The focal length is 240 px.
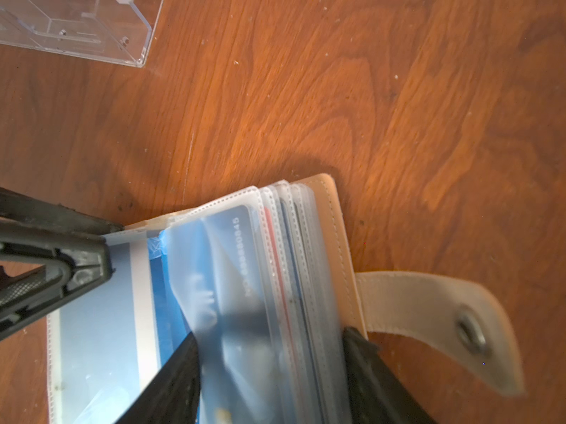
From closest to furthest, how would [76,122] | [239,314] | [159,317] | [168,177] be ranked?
[239,314] → [159,317] → [168,177] → [76,122]

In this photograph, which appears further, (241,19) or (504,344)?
(241,19)

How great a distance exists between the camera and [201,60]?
0.127 meters

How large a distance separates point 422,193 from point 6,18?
12.61 inches

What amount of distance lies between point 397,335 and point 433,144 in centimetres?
7.0

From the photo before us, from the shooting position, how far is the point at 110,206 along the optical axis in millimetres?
140

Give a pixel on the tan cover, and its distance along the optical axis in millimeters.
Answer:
[336, 235], 95 millimeters

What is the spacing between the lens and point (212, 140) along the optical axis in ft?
0.402

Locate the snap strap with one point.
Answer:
(443, 315)

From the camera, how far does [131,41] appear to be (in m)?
0.141

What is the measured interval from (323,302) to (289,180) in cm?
5.1

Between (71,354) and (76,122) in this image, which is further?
(76,122)

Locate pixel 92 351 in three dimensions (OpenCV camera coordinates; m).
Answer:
(-0.094, 0.064, 0.114)

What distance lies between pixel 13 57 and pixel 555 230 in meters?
0.342

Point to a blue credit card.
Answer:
(226, 257)

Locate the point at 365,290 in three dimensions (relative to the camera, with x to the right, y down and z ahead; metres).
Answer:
(0.032, 0.029, 0.095)

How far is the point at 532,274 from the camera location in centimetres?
8.4

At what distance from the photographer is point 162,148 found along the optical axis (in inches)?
5.17

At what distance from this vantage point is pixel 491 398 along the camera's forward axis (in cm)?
8.6

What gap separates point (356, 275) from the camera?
0.323 feet
